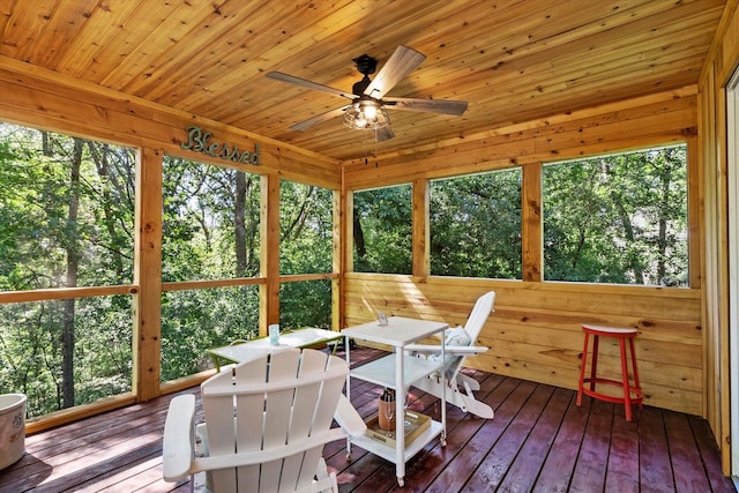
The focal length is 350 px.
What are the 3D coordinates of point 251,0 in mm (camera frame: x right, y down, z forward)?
(-655, -1360, 1925)

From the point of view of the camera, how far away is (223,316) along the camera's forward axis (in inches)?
175

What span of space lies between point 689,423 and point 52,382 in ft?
18.2

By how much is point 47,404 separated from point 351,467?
3119mm

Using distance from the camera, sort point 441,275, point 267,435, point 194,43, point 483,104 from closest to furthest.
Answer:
point 267,435
point 194,43
point 483,104
point 441,275

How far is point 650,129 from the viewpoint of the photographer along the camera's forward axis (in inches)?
121

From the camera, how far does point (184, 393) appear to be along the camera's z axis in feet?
10.8

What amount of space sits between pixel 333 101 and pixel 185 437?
2865mm

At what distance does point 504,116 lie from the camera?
3.54m

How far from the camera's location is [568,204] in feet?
11.9

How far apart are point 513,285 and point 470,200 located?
142 centimetres

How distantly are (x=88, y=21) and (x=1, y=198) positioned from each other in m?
2.14

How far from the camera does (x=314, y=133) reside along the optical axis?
4062 mm

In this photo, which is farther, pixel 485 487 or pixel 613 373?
pixel 613 373

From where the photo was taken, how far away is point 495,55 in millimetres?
2455

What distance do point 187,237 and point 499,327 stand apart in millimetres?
3991

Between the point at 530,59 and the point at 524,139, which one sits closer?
the point at 530,59

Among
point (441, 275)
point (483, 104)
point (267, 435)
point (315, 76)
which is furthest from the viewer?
point (441, 275)

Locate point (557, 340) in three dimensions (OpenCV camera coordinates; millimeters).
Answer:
(1881, 938, 3488)

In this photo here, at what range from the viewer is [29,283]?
3145 mm

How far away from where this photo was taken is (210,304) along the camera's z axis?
430cm

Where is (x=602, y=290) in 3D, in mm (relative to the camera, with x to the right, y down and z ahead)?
(2187, 412, 3271)

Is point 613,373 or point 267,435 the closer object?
point 267,435
